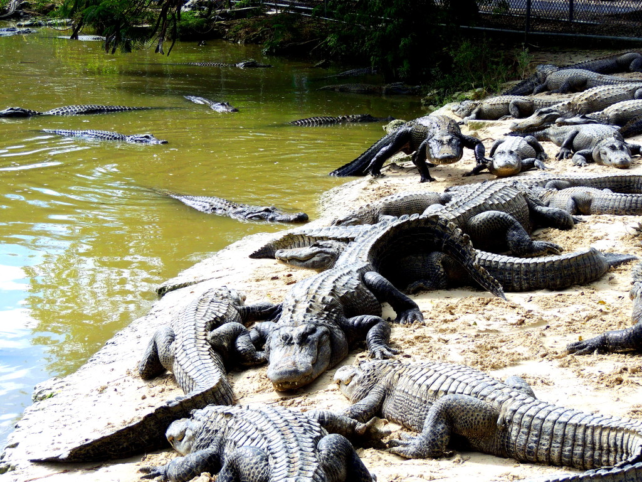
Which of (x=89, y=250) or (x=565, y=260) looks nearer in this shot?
(x=565, y=260)

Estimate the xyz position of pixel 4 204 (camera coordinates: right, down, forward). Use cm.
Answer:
(-432, -50, 897)

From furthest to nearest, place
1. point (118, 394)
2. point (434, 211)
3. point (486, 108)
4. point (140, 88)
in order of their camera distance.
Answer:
point (140, 88) → point (486, 108) → point (434, 211) → point (118, 394)

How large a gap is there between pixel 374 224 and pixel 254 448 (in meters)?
4.09

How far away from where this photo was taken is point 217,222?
27.1 ft

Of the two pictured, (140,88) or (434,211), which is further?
(140,88)

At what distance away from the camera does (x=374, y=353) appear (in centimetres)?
413

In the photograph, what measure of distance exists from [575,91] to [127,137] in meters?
8.96

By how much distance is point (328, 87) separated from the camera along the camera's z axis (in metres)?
19.1

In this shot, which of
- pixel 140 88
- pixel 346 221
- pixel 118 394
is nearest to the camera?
pixel 118 394

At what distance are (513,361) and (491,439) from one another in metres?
0.91

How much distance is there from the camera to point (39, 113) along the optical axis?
15.3 m

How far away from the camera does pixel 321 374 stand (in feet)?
13.5

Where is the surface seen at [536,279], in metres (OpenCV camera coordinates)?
(1.62, 0.29, 4.95)

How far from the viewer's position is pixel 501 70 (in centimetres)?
1466

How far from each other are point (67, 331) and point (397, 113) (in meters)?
11.5

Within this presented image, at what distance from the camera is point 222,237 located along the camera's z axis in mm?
7785

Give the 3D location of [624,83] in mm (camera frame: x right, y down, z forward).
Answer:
(5374, -2784, 11656)

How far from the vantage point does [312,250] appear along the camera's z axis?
610cm

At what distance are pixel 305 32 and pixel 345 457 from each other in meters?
24.4

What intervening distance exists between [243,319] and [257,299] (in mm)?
502

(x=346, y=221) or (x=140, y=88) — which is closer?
(x=346, y=221)

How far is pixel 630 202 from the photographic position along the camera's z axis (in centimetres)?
644
